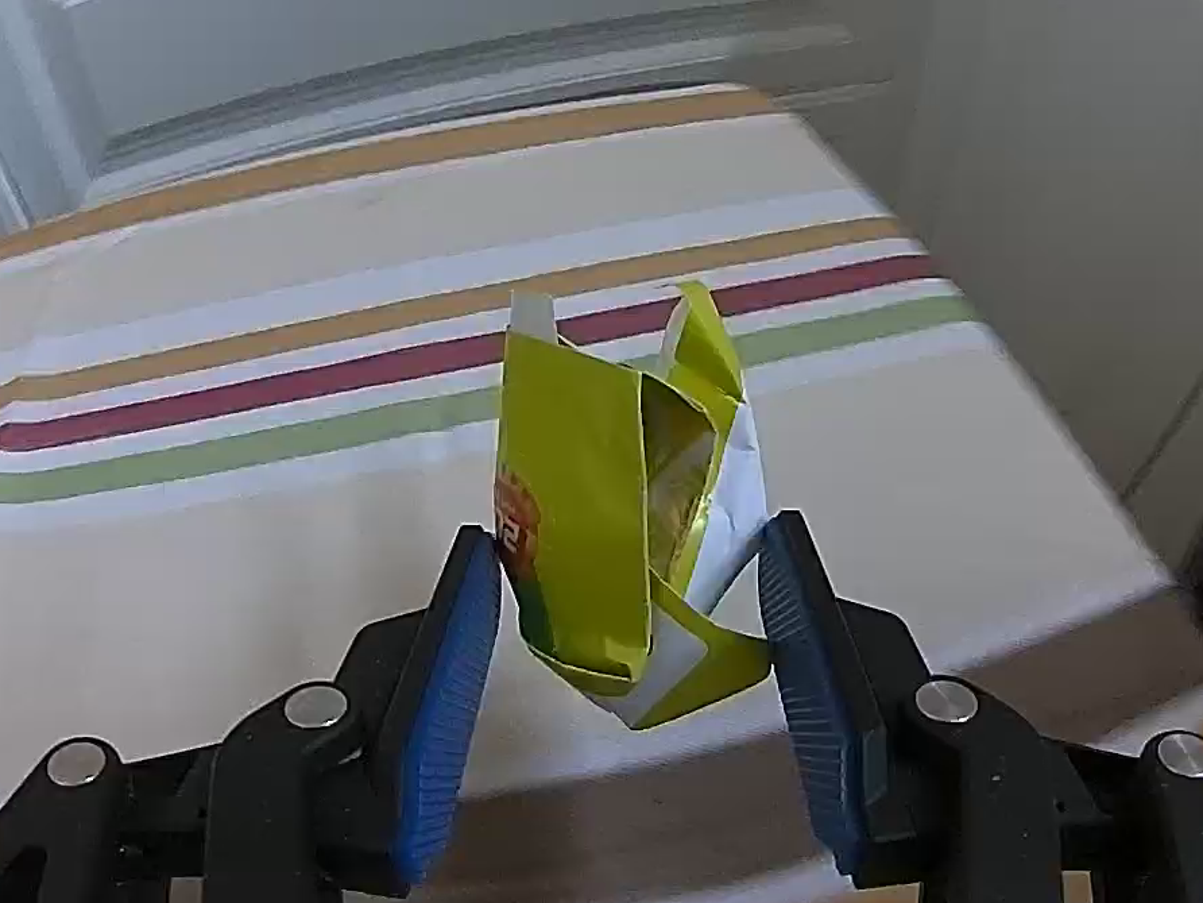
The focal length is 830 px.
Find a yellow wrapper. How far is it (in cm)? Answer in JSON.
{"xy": [627, 474], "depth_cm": 10.0}
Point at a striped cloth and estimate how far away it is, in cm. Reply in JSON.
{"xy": [111, 474], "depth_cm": 19.1}
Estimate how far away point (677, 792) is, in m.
0.139
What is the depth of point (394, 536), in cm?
18.0
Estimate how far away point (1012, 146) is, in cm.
63.9
